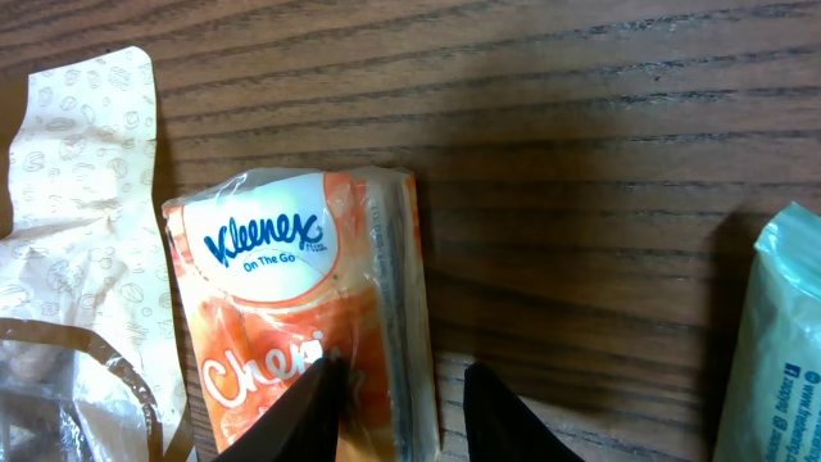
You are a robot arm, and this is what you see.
Imagine wiping the image blank with a sideways stroke beginning at the left border. Does the teal packet near column 771, row 419 vanish ahead of the centre point?
a. yes
b. no
b.

When pixel columns are numbered from the right, which object has the smaller column index, the teal packet near column 771, row 419 or the orange packet near column 298, row 252?
a. the teal packet
b. the orange packet
a.

